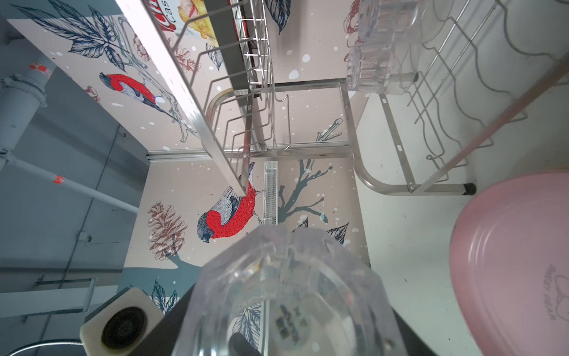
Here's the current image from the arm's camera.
The pink plate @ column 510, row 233 is positioned to the gripper's right.
To be level with the pink plate, the gripper must still advance nine centimetres.
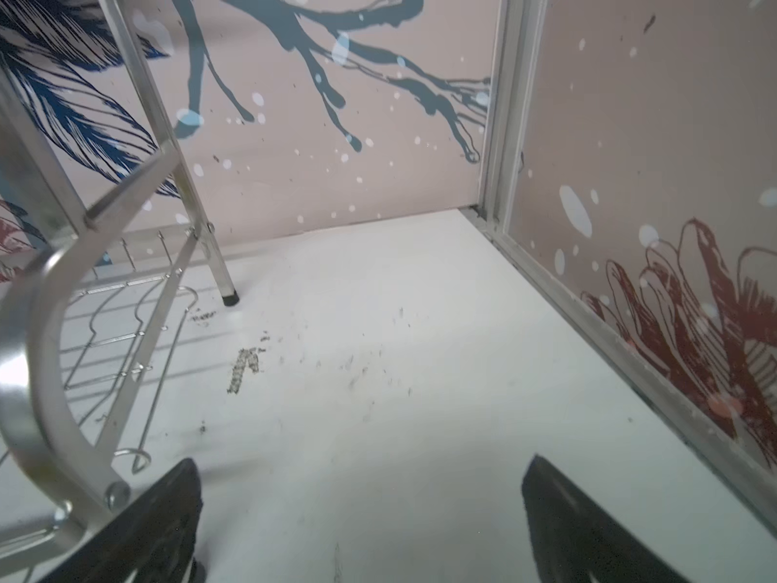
The dish rack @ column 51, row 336 is positioned to the gripper's left.
To be level with the dish rack, the gripper must still advance three centimetres.
